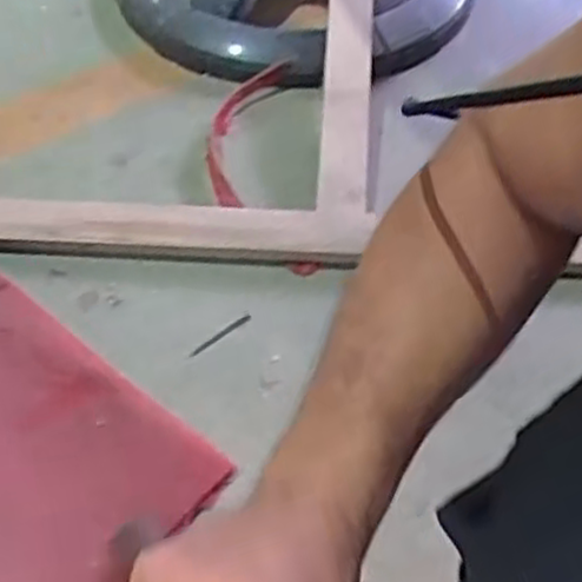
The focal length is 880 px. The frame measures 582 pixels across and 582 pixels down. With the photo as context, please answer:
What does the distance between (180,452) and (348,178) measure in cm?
33.1

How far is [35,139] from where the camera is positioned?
3.386 feet

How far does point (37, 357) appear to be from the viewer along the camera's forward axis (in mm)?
724

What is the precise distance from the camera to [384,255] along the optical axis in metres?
0.434

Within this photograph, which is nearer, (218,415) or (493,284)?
(493,284)

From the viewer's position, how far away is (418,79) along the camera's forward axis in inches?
41.65

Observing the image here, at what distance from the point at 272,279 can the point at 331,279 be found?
0.189ft

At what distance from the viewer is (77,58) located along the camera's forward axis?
1163 millimetres

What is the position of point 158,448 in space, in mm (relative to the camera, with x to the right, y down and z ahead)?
(-109, 129, 720)

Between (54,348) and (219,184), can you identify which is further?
(219,184)

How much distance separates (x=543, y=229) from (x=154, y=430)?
41.7 centimetres

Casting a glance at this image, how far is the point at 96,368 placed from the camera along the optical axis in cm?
74.6

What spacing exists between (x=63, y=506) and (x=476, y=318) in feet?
1.297

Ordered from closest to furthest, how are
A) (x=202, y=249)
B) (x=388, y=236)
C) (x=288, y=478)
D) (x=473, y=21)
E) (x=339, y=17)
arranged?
(x=288, y=478) → (x=388, y=236) → (x=202, y=249) → (x=339, y=17) → (x=473, y=21)

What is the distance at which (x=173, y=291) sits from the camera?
85.0 centimetres

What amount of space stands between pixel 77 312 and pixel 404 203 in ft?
1.556

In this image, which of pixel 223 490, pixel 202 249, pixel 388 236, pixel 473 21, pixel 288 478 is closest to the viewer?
pixel 288 478

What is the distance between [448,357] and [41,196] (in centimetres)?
60.1

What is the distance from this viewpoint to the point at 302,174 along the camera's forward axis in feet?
3.227

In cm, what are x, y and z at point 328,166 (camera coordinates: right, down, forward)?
(3.8, -12.6, 88.8)

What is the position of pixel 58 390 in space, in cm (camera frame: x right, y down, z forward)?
(-19.1, 8.2, 71.8)

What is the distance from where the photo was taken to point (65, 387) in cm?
72.2

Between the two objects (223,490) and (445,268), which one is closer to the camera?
(445,268)
